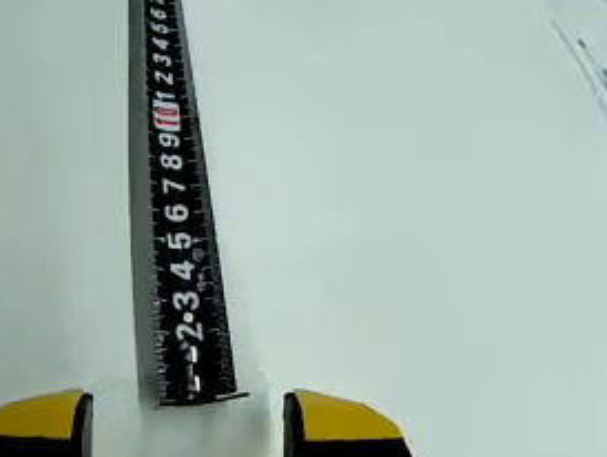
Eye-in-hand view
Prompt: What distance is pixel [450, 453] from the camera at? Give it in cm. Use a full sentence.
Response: The depth at pixel [450, 453] is 16.9 cm.

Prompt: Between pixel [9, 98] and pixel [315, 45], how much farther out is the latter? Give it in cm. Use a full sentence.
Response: The front-to-back separation from pixel [9, 98] back to pixel [315, 45] is 6.8 cm.

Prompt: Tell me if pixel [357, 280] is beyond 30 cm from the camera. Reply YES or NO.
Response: NO

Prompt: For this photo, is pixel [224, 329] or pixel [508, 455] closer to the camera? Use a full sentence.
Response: Depth-wise, of pixel [224, 329] and pixel [508, 455], the nearer is pixel [224, 329].

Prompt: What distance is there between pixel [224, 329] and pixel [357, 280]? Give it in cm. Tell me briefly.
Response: Straight-line distance, pixel [224, 329] to pixel [357, 280]: 5.9 cm.

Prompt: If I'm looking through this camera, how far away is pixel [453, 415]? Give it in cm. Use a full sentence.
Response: Pixel [453, 415] appears at a camera distance of 17.6 cm.

